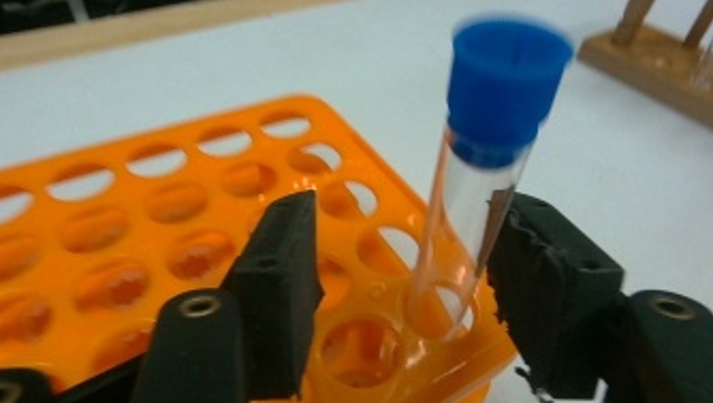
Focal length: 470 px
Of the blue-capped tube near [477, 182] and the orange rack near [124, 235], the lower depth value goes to the blue-capped tube.
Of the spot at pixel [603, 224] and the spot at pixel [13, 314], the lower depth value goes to the spot at pixel [13, 314].
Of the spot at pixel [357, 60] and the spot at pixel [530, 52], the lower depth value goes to the spot at pixel [530, 52].
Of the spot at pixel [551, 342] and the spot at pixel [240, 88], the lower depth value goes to the spot at pixel [551, 342].
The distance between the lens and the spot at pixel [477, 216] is 7.1 cm.
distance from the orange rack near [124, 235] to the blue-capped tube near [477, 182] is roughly 9.9 cm
